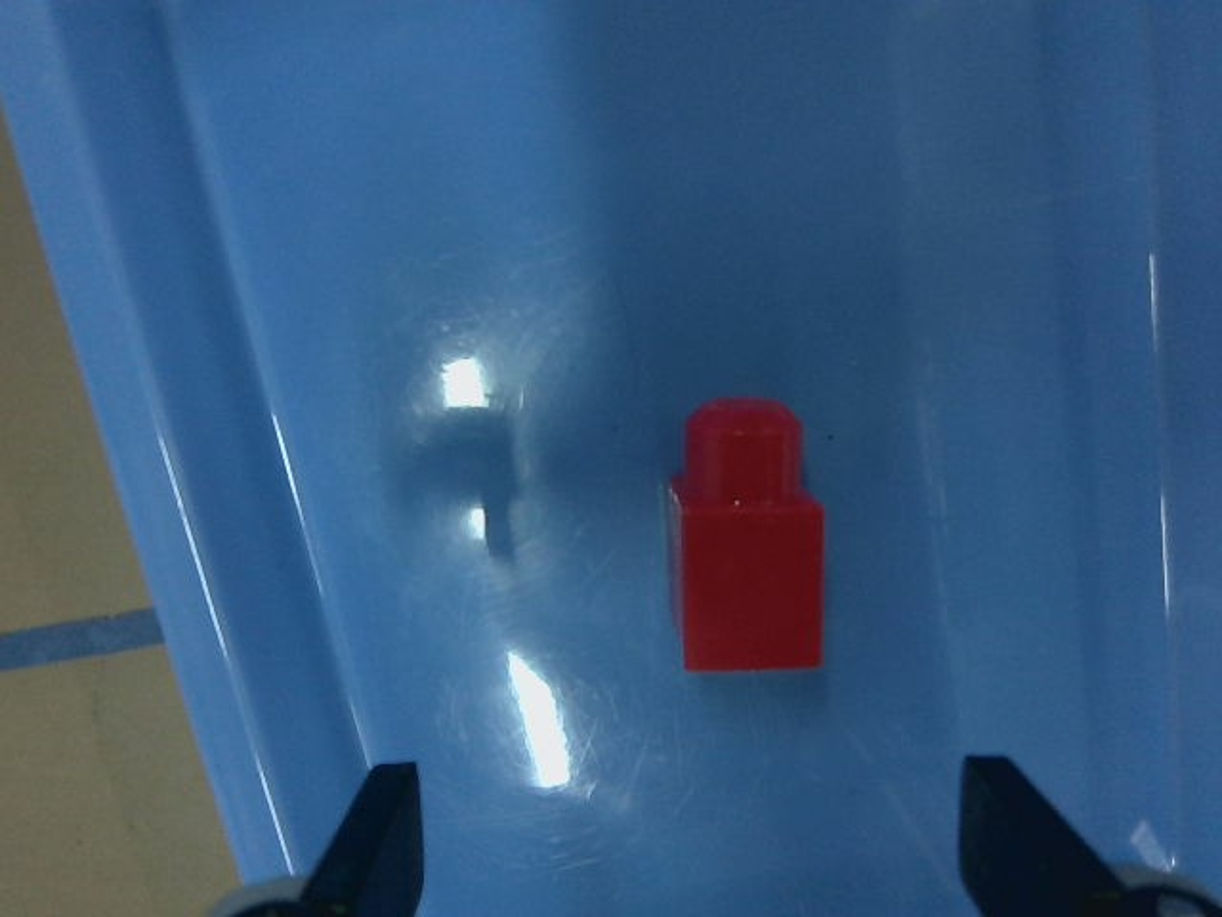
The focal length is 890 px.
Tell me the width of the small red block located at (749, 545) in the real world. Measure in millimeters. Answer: The small red block located at (749, 545) is approximately 32 mm in width.
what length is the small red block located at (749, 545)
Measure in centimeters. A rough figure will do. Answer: The length of the small red block located at (749, 545) is about 6 cm.
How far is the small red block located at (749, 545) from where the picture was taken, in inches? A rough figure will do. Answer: The z-distance from the camera to the small red block located at (749, 545) is 8 in.
